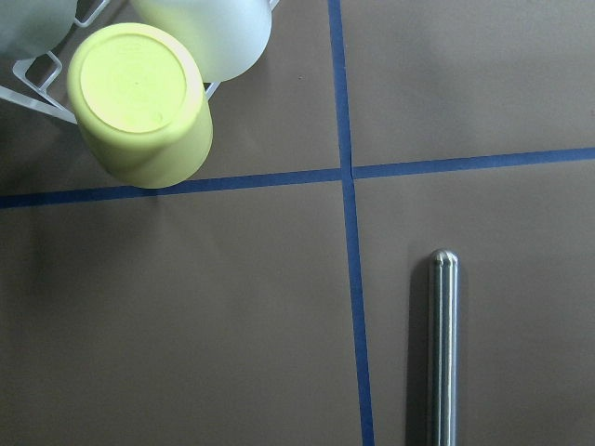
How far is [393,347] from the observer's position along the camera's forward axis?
35.8 centimetres

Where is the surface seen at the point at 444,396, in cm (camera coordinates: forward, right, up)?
(34.2, 11.6, -13.5)

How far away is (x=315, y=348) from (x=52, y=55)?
302 mm

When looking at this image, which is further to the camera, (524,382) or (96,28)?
(524,382)

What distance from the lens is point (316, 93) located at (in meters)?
0.346

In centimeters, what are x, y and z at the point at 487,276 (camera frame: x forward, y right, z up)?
(35.7, 15.7, -4.2)

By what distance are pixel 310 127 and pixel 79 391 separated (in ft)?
0.937

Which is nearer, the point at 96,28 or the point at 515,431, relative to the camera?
the point at 96,28

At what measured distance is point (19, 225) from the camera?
1.131 ft

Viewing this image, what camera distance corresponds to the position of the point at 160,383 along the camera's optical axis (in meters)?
0.354

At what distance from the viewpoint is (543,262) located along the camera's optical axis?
14.08 inches

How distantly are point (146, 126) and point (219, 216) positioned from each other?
164 mm

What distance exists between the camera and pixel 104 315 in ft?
1.149

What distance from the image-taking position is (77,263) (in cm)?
34.8

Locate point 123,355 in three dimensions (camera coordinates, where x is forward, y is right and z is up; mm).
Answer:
(352, -142, -106)

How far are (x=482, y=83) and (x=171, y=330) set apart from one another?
32.2 cm

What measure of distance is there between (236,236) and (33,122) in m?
0.183

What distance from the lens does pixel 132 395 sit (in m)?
0.354

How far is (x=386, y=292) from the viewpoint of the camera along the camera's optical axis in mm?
356

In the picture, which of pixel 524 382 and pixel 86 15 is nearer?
pixel 86 15

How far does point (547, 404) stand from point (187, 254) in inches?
12.86
